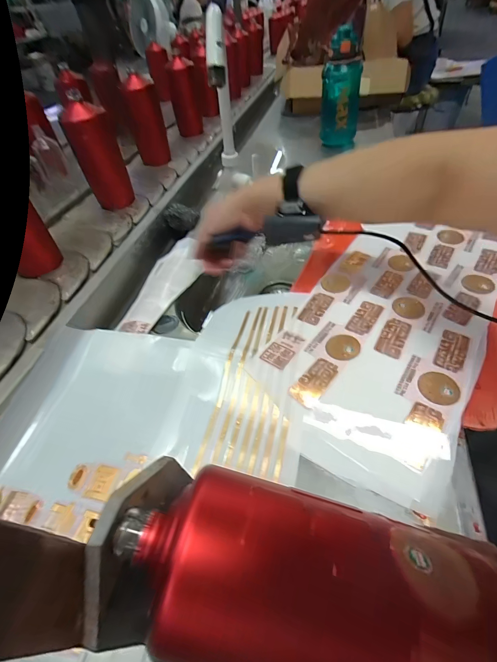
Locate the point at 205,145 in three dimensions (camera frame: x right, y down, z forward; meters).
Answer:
(-0.123, -0.535, 0.879)

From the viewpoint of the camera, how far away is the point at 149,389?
1.217 feet

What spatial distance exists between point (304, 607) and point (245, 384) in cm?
22.0

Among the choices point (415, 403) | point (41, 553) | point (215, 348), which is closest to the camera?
point (41, 553)

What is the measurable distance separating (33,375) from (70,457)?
12.1 centimetres

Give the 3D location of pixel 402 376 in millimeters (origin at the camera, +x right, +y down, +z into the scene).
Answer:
(164, 49, 325)

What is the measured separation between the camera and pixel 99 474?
0.308 meters

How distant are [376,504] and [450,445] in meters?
0.086

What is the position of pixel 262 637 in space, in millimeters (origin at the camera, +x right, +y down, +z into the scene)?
(6, 132, 132)

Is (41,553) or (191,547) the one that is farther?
(191,547)

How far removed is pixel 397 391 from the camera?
31.5 centimetres

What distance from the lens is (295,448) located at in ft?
0.975

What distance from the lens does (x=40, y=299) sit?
0.461 meters

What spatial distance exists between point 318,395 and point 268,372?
0.060 meters

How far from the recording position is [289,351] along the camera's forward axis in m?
0.362

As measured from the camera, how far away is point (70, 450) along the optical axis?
0.331 meters

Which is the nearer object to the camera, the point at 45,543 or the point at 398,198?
the point at 45,543

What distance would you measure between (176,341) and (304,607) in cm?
31.6

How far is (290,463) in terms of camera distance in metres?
0.286

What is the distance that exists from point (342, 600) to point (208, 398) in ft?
0.768

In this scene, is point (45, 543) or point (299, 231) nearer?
point (45, 543)

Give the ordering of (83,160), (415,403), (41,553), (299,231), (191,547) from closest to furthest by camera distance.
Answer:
(41,553)
(191,547)
(415,403)
(299,231)
(83,160)

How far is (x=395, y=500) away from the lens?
261 mm
